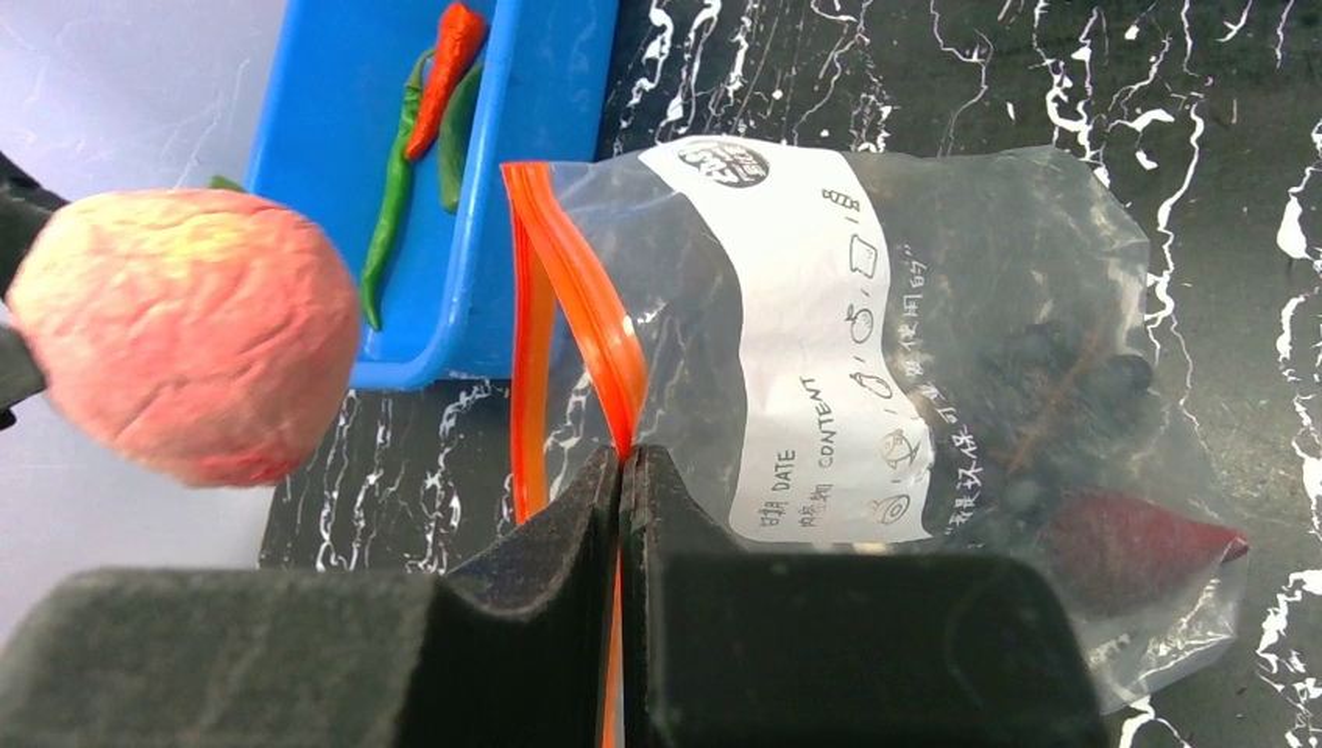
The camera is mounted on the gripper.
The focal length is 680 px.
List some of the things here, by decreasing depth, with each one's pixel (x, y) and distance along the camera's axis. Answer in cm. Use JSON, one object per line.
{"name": "green chili pepper", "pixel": [399, 178], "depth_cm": 62.1}
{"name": "red chili pepper", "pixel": [462, 33], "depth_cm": 59.7}
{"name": "blue plastic basket", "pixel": [328, 125], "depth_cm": 59.5}
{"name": "green chili pepper", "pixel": [457, 119], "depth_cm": 58.2}

